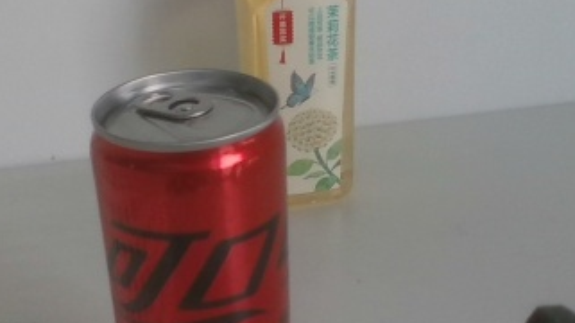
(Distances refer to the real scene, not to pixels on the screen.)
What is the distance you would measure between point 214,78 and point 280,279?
0.07 metres

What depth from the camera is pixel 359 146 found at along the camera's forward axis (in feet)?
1.82

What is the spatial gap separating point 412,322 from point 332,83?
136mm

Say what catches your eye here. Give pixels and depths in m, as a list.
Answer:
- yellow tea bottle [301,26]: 0.421 m
- slim red soda can [199,302]: 0.232 m

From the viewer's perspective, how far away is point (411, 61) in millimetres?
554

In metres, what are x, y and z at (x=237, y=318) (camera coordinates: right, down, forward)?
(-0.015, 0.047, 0.240)

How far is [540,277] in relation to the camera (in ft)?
1.35

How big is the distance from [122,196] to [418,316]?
206mm

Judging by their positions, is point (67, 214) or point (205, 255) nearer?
point (205, 255)

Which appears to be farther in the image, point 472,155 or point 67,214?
point 472,155

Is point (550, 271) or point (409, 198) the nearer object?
point (550, 271)

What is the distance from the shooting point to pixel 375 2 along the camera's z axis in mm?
531

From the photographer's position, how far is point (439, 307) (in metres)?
0.39

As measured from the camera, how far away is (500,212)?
1.558 feet

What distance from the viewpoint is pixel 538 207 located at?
1.579 ft

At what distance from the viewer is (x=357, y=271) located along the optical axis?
421 millimetres

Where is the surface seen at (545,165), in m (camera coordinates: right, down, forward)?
(0.165, 0.003, 0.526)
